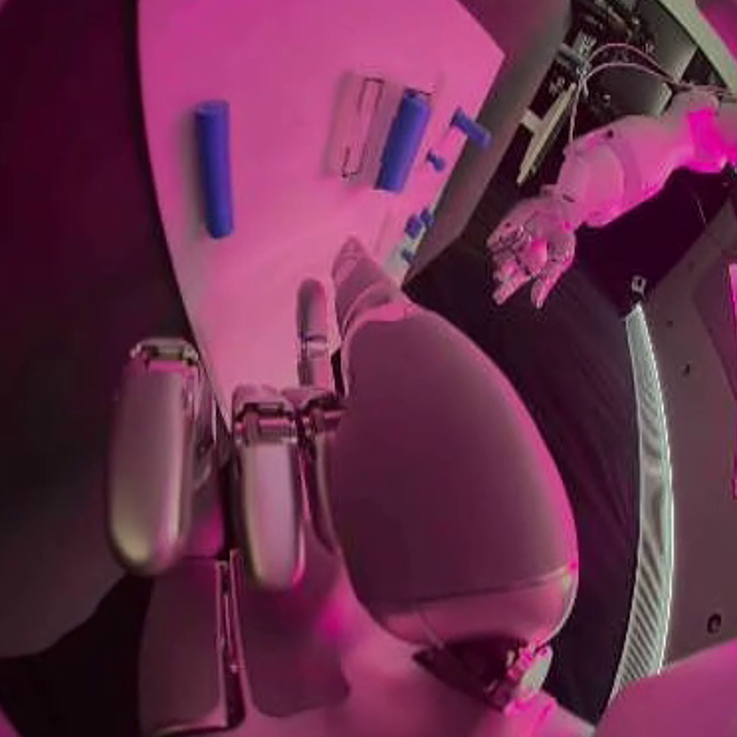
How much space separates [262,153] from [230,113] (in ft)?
0.092

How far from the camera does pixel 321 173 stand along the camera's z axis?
0.522 feet

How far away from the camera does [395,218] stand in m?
0.294

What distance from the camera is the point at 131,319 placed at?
107mm

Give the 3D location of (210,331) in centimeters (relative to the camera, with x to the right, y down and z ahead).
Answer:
(-10.9, -2.0, 16.3)

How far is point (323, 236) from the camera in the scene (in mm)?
208

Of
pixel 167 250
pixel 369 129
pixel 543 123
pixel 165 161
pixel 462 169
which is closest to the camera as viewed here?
pixel 165 161

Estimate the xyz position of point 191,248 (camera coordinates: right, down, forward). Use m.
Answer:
(-0.093, -0.050, 0.114)

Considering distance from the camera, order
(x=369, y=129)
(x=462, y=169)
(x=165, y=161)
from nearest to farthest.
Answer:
(x=165, y=161) < (x=369, y=129) < (x=462, y=169)

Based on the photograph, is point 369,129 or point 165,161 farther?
point 369,129

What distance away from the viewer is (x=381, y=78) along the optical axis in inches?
5.37

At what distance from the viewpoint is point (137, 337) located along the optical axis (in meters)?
0.118

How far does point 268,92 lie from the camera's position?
3.67 inches

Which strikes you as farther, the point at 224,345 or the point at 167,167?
the point at 224,345

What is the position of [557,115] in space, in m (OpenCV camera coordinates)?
(1.053, -1.111, 0.978)

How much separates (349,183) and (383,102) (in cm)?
6.1

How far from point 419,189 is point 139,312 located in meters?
0.300

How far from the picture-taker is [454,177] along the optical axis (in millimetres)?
382

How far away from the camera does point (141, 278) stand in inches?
3.98

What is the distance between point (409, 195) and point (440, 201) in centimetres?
17.2

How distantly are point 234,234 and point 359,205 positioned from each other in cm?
12.4

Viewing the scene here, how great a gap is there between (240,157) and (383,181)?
0.109 meters
